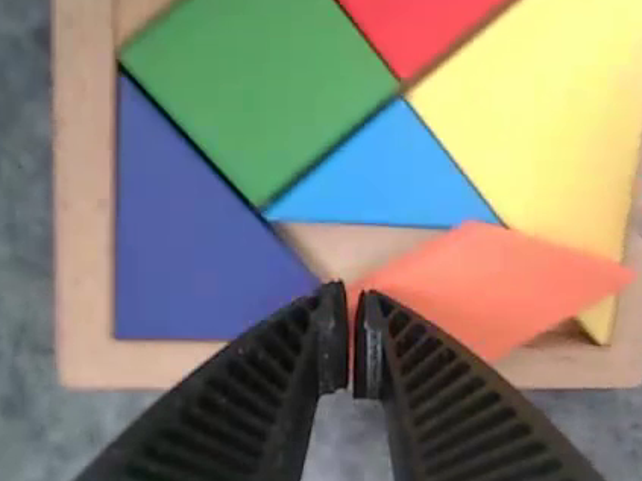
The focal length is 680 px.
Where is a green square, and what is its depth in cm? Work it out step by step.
Position in the image: (260, 62)
Opposite edges: (187, 131), (337, 6)
Apparent size = √((337 − 187)² + (131 − 6)²) = 195 px
Actual size ≈ 3.5 cm
Depth = focal length × actual size / apparent size = 680 × 3.5 / 195 = 12.2 cm
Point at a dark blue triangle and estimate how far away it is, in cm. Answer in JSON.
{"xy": [184, 235], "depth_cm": 12.6}
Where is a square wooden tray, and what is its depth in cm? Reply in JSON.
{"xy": [82, 138], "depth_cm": 11.9}
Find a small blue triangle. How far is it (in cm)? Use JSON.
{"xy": [381, 176], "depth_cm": 13.0}
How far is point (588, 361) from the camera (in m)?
0.15
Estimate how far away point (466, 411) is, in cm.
9.8
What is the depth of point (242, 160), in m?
0.12
